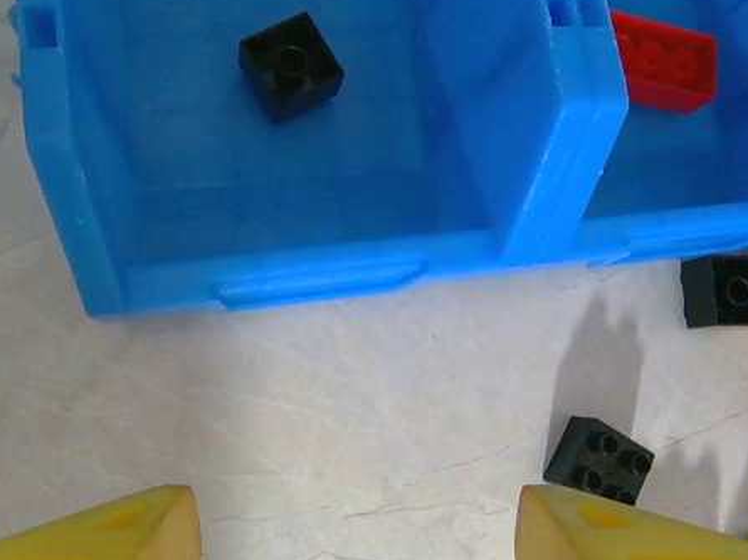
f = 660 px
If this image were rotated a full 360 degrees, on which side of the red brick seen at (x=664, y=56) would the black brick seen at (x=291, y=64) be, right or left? Left
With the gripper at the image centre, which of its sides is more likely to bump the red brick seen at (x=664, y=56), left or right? Right
